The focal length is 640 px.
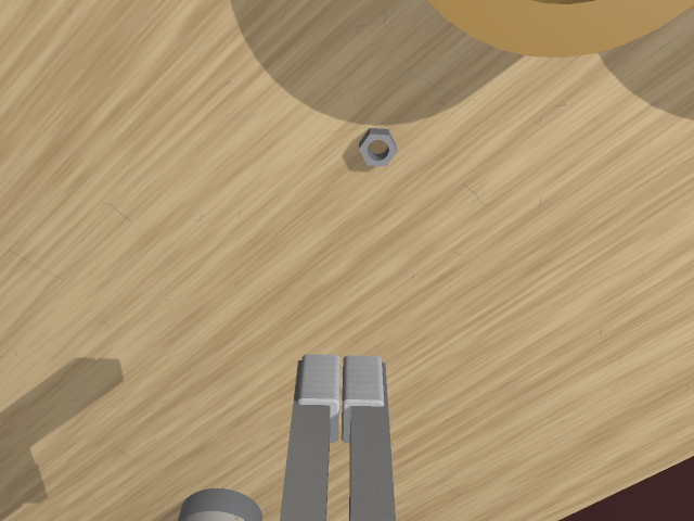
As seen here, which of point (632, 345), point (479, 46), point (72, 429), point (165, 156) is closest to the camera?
point (479, 46)

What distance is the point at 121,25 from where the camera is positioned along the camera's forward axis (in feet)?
0.749

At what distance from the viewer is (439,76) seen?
23.6cm

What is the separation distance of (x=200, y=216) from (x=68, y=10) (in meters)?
0.090

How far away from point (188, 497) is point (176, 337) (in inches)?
4.58

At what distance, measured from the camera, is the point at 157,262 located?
0.921ft

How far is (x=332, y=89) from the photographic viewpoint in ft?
0.786

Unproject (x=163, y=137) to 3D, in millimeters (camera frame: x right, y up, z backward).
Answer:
(-72, 48, -250)

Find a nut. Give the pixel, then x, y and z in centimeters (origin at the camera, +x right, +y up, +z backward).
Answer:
[373,156], at (1.0, 4.0, -24.9)

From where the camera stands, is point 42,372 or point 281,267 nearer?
point 281,267

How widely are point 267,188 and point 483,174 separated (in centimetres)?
8.8

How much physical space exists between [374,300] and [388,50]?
111mm

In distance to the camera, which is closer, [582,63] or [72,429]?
[582,63]

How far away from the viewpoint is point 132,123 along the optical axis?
24.7 centimetres

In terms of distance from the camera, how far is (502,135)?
24.8cm

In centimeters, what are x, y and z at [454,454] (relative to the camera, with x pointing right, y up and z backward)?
(5.8, -10.4, -34.3)

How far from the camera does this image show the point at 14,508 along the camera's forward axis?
37.2cm

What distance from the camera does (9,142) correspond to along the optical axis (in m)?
0.252
